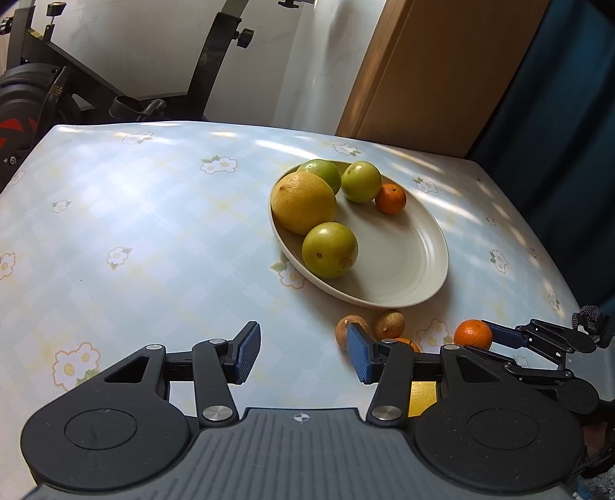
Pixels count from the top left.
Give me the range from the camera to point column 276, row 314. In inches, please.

Approximately 8.9 in.

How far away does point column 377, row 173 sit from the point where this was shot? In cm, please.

Approximately 30.6 cm.

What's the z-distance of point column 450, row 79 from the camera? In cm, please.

Approximately 40.4 cm.

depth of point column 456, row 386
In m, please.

Approximately 0.066 m.

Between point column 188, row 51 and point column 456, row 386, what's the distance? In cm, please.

Approximately 105.5 cm.

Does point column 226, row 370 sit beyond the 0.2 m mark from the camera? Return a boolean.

False

